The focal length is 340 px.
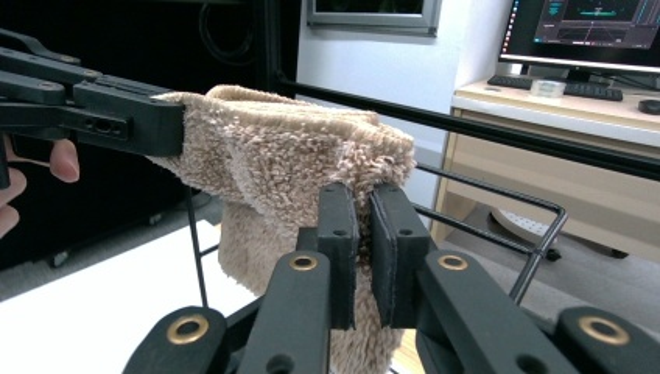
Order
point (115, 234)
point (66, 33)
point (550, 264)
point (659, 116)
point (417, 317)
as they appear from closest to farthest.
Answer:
1. point (417, 317)
2. point (659, 116)
3. point (66, 33)
4. point (550, 264)
5. point (115, 234)

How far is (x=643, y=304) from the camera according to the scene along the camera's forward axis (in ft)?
4.24

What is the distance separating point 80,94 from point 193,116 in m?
0.04

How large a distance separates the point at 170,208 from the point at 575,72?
6.405 ft

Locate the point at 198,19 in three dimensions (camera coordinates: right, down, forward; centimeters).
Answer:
(-51.3, -65.5, 131.8)

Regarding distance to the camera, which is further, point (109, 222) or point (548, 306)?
point (109, 222)

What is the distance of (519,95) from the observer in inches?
46.14

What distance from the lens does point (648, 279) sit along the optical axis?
1.43 m

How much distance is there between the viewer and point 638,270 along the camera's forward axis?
1.47 meters

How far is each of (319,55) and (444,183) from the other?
81.7 centimetres

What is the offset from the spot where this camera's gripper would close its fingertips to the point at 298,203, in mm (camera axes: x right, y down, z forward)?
(-20, 0, 12)

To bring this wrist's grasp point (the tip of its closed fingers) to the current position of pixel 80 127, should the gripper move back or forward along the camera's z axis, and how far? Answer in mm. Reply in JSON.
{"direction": "forward", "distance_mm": 18}

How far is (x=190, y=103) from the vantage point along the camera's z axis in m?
0.14

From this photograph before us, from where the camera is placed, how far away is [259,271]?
0.540 feet

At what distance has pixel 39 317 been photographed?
420mm

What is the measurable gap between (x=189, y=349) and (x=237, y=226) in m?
0.12

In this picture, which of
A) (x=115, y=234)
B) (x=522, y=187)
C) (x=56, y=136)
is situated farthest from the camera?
(x=115, y=234)

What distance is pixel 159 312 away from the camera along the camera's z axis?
1.424ft

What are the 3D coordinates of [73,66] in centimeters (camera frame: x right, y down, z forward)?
(-11.9, -5.6, 15.6)

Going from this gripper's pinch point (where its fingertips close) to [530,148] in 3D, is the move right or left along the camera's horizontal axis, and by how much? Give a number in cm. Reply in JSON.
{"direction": "right", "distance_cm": 50.0}

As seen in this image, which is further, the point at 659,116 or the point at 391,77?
the point at 391,77

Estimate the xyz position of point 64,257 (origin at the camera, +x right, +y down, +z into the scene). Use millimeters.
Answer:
(-1117, 301, 1415)

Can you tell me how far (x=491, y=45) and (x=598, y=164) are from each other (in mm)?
781

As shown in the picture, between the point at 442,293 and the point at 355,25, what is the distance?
59.77 inches

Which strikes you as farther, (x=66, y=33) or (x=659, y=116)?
(x=66, y=33)

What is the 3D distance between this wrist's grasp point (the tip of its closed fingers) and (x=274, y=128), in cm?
4.1

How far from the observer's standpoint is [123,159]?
4.808 feet
